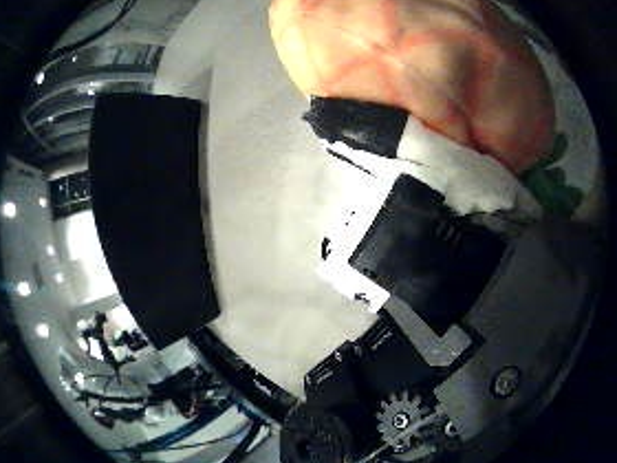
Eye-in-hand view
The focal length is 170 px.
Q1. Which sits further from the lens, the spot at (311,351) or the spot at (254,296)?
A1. the spot at (254,296)

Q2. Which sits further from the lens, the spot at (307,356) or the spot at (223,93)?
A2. the spot at (307,356)

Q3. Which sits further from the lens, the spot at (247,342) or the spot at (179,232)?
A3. the spot at (247,342)

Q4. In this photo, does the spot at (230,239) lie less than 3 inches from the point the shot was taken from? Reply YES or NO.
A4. NO

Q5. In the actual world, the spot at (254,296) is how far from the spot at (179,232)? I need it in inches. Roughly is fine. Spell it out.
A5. five inches

